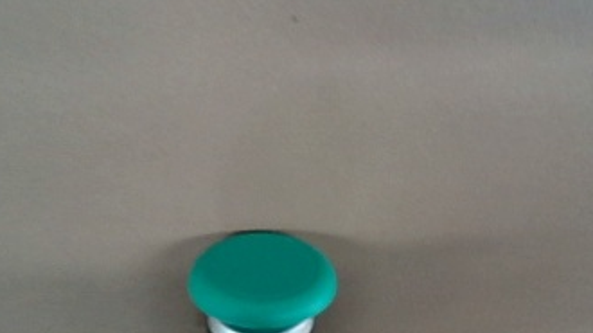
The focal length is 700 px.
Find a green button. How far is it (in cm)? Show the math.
Location: (261, 281)
Edge pixels: (189, 283), (336, 283)
Apparent size = 336 - 189 = 147 px
Real size ≈ 3.9 cm
Depth = focal length · real size / apparent size = 700 · 3.9 / 147 = 18.6 cm
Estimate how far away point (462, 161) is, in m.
0.201
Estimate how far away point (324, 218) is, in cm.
20.2
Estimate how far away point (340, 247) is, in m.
0.207
